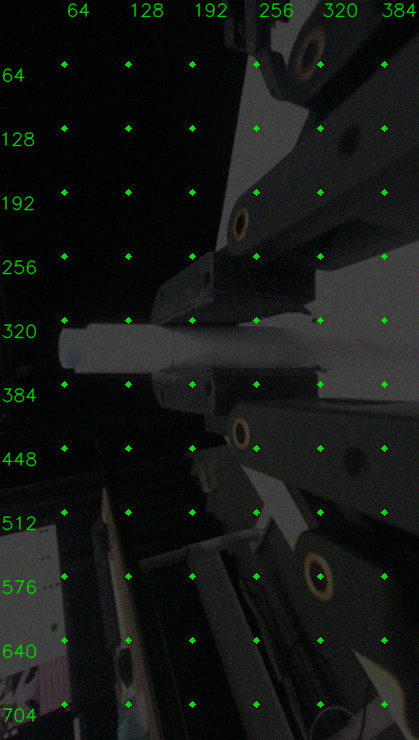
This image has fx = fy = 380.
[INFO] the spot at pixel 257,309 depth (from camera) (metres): 0.090
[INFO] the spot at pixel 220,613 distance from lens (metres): 1.490
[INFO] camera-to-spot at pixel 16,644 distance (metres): 1.183
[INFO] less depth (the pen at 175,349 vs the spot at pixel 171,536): pen at 175,349
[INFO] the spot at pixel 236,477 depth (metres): 2.003
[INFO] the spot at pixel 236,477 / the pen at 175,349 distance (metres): 1.996
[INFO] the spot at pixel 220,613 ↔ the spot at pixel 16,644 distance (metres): 0.728
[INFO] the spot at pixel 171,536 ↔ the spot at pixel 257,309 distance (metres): 2.067
